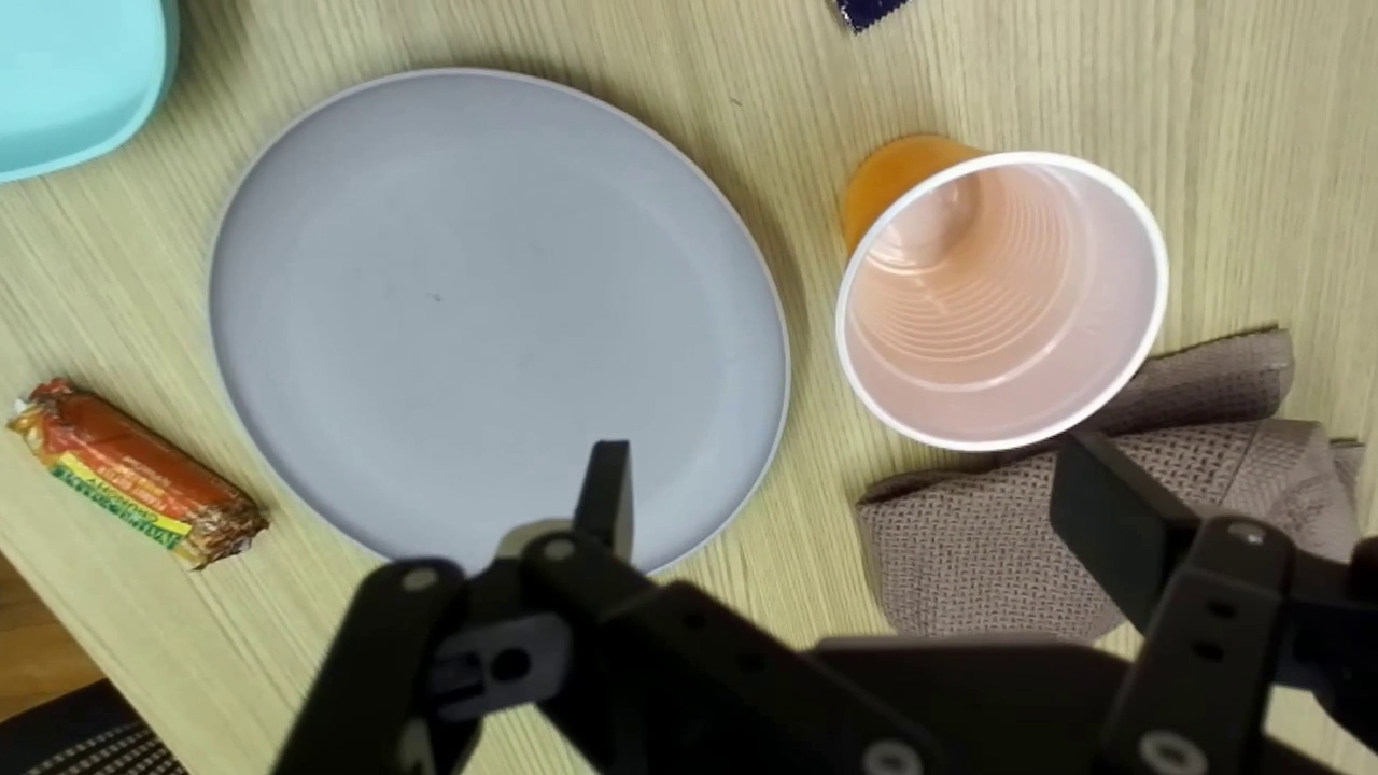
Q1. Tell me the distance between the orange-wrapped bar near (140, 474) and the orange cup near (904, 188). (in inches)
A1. Estimated: 15.2 inches.

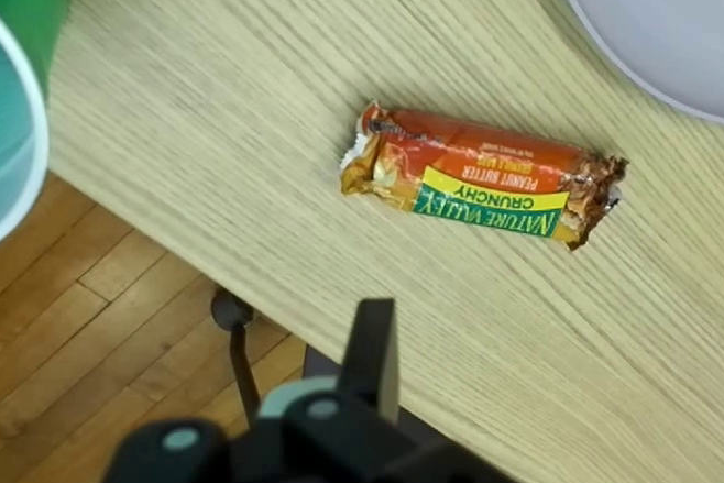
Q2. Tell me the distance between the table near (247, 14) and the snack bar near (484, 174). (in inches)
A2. Estimated: 4.4 inches.

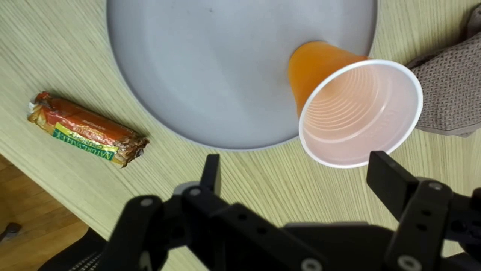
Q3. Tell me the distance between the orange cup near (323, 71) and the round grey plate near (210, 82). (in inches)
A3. Estimated: 5.6 inches.

